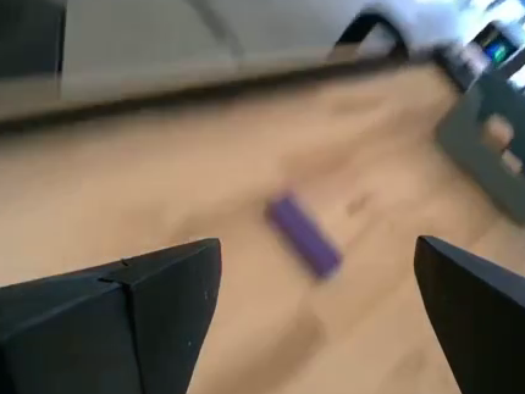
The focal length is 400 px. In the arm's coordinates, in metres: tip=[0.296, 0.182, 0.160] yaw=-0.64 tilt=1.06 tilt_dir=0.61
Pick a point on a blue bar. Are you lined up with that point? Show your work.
Blue bar: at (303, 234)
Where the gripper would land if lowered vertically: (158, 369)
Offset right in the picture ≈ 0.094 m
Offset up in the picture ≈ 0.108 m
Picture right, in the arm's axes = (cos(yaw), sin(yaw)) = (cos(-0.64), sin(-0.64)) = (0.802, -0.597)
Picture up, in the arm's axes = (-sin(yaw), cos(yaw)) = (0.597, 0.802)
Move = offset right * picture right + offset up * picture up = 0.094 * (0.802, -0.597) + 0.108 * (0.597, 0.802) = (0.140, 0.030) m
Target = tip + move = (0.296, 0.182) + (0.140, 0.030) = (0.436, 0.212) m
Length of the move = sqrt(0.140^2 + 0.030^2) = 0.143 m
Lined up (within 0.02 m)? 0.143 >= 0.02, so no
